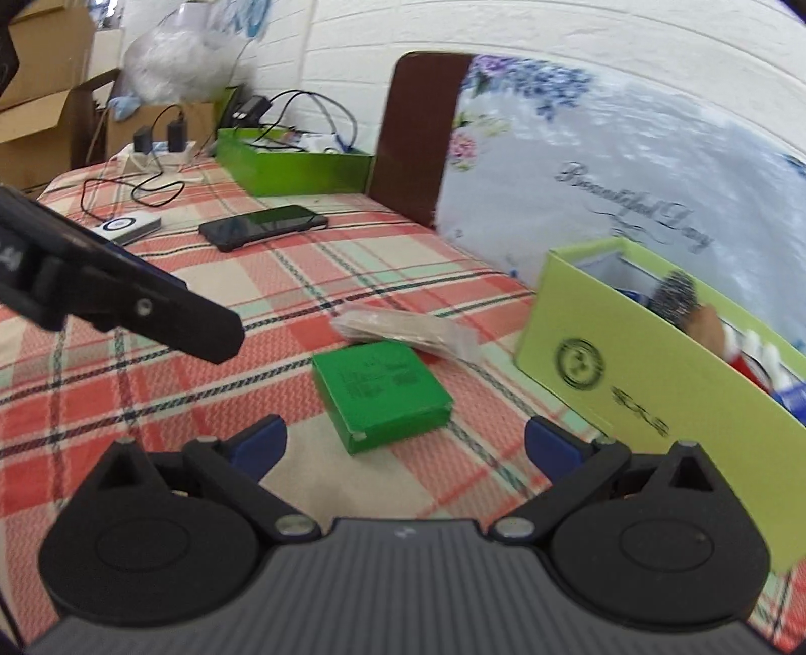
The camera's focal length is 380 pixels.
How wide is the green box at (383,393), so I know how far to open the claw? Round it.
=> Roughly 6 centimeters.
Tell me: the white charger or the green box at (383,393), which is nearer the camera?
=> The green box, I think.
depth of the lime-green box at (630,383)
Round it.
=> Estimated at 19 centimeters.
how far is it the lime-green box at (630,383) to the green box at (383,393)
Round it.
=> Around 15 centimeters, point to point.
